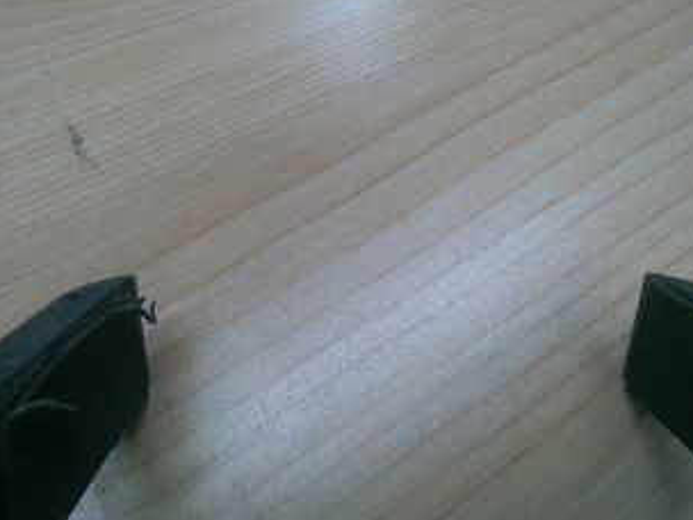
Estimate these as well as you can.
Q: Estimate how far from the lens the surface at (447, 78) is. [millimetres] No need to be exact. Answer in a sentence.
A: The picture puts the surface at (447, 78) at a depth of 134 mm.
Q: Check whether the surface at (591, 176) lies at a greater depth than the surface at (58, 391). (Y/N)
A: Y
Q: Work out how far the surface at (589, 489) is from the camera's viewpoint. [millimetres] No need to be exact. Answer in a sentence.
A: The distance from the camera to the surface at (589, 489) is 90 mm.
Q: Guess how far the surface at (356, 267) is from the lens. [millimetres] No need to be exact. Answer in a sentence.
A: The surface at (356, 267) lies at roughly 108 mm from the camera.
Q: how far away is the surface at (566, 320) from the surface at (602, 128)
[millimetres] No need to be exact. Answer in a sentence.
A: A string stretched from the surface at (602, 128) to the surface at (566, 320) would measure 55 mm.
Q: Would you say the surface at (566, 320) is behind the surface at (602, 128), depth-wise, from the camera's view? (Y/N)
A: N
